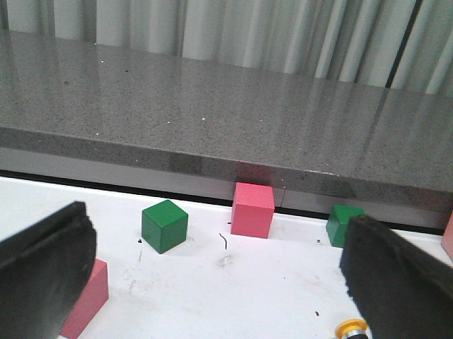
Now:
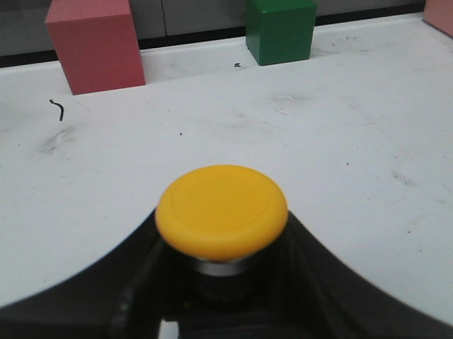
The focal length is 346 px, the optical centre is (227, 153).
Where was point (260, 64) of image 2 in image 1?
[332, 245]
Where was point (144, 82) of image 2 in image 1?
[267, 237]
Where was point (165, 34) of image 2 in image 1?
[280, 206]
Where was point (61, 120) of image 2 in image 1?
[225, 249]
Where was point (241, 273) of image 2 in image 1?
out of view
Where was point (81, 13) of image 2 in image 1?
[251, 201]
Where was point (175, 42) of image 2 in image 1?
[285, 211]
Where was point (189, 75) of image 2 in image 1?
[291, 240]
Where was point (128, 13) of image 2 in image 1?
[274, 208]
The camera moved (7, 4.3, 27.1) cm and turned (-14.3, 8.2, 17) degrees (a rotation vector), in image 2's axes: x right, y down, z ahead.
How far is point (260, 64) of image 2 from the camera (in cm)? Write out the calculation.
In image 1: (332, 245)
Lens distortion: small
Corrected for the turn = (332, 245) rotated by (14.3, -8.2, -17) degrees = (287, 131)
Parallax in y = 131 - 64 = 67 px
Pixels from centre = 131 - 153 = -22 px
Depth = (focal length · move down - pixels from centre · move ahead) / parallax = (346 · 4.3 - (-22) · 27.1) / 67 = (1487.8 - (-596.2)) / 67 = 2084 / 67 = 31.1 cm
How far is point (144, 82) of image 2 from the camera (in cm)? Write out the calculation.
In image 1: (267, 237)
Lens distortion: small
Corrected for the turn = (267, 237) rotated by (14.3, -8.2, -17) degrees = (227, 142)
Parallax in x = 227 - 144 = 83 px
Pixels from centre = 227 - 227 = 0 px
Depth = (focal length · move right - pixels from centre · move ahead) / parallax = (346 · 7 - 0 · 27.1) / 83 = (2422 - 0) / 83 = 2422 / 83 = 29.2 cm
